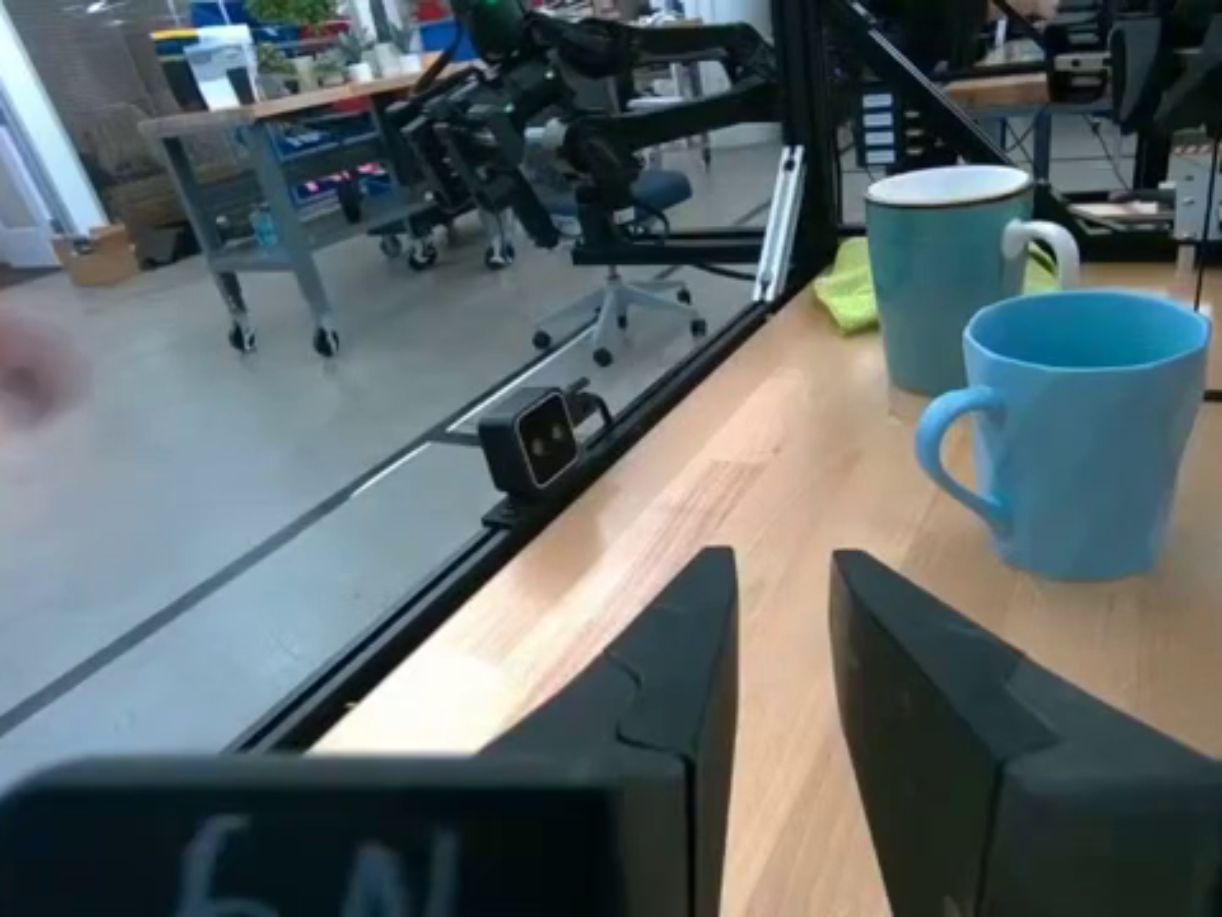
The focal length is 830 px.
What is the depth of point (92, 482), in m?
2.761
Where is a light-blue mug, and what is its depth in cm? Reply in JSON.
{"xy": [1065, 408], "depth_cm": 29.5}
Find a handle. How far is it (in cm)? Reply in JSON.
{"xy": [973, 398], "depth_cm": 31.5}
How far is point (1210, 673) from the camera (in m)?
0.281
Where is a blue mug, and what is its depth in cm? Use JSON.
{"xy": [950, 227], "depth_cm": 44.5}
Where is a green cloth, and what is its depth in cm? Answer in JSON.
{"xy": [843, 289], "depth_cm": 67.0}
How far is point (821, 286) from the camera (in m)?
0.677
